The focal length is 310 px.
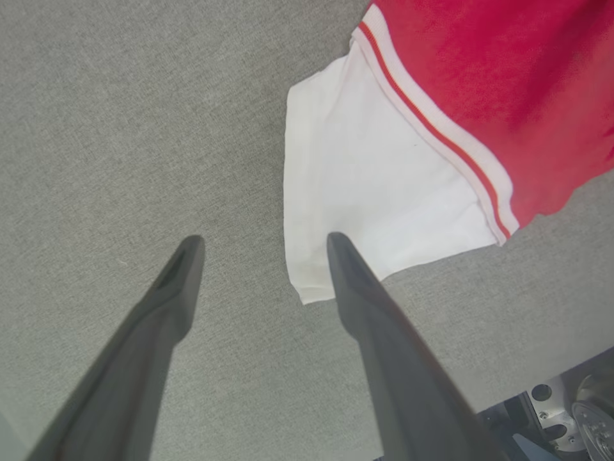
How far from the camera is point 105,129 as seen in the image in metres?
0.19

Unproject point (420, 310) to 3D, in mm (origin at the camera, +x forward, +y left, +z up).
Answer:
(217, -75, -53)

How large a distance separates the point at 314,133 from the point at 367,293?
132mm

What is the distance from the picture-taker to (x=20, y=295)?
21.5cm

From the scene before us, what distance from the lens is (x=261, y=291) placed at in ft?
0.69

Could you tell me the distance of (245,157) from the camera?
0.20 metres

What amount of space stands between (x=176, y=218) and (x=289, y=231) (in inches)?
2.99

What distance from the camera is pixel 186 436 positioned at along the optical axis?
0.24 metres

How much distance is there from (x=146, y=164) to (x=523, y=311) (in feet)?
0.89

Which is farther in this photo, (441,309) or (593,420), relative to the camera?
(593,420)

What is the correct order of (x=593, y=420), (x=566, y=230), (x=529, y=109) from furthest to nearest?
(x=593, y=420), (x=566, y=230), (x=529, y=109)

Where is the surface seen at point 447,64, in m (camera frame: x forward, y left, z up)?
(0.182, -0.081, 0.096)

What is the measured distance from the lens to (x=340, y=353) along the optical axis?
0.730 feet

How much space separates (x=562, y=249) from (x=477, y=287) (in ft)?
0.20

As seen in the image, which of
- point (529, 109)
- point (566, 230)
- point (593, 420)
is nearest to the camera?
point (529, 109)

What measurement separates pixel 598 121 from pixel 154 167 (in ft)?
0.88

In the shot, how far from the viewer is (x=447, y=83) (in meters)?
0.18

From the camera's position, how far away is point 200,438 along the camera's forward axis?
23.6cm

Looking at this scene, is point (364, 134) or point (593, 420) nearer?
point (364, 134)

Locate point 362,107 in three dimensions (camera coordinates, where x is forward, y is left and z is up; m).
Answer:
(0.187, -0.033, 0.074)

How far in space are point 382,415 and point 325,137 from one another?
15.6 centimetres

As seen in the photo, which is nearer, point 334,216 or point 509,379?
point 334,216

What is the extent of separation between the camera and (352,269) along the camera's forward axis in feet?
0.30
